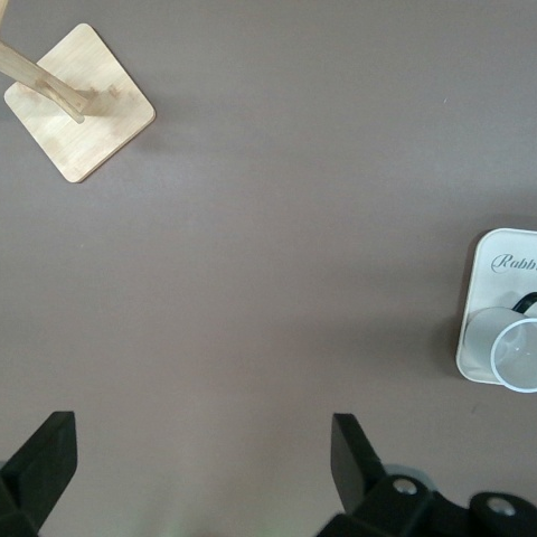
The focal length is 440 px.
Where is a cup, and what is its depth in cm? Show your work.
Location: (521, 347)
Edges: (505, 307), (534, 391)
Apparent size = sqrt((534 - 505)^2 + (391 - 307)^2) = 89 px
Physical size ≈ 10.9 cm
Distance = focal length * physical size / apparent size = 440 * 10.9 / 89 = 53.9 cm
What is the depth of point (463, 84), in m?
0.578
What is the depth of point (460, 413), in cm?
63.6
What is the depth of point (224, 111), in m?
0.605
